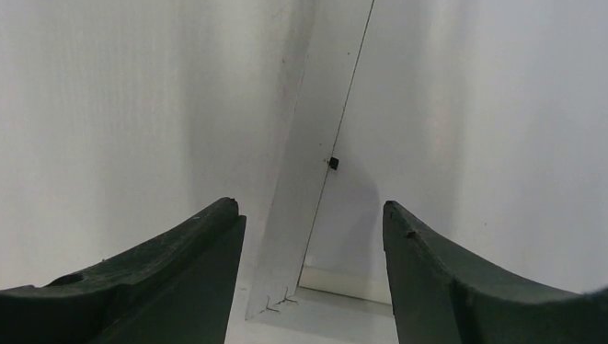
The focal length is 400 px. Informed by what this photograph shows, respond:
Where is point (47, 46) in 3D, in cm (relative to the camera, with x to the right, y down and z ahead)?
(-10.5, -5.2, 16.6)

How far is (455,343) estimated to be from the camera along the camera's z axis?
6.3 cm

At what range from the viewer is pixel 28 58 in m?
0.17

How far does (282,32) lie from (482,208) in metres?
0.11

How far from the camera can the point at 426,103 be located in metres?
0.15

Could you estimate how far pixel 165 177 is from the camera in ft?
0.58

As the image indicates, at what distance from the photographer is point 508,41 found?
148mm

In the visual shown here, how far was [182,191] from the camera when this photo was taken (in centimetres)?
18.0

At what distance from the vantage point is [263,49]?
0.521ft

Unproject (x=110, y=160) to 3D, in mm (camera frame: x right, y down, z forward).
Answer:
(-85, -5, 179)

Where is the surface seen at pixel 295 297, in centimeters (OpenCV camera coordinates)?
(-0.4, 5.7, 18.4)

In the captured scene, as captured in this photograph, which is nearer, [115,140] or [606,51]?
[606,51]

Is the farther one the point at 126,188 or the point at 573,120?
the point at 126,188

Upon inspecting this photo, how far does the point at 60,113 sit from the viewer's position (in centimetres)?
17.4

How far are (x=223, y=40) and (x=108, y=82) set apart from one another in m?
0.05

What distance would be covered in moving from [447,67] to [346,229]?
0.08 m

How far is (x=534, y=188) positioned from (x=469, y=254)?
9.7cm

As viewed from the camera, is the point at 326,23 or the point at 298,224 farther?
the point at 298,224

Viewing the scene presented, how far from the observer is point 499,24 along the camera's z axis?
0.15 m

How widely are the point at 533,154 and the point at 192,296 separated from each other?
143 mm

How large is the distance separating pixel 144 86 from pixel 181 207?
5.4cm
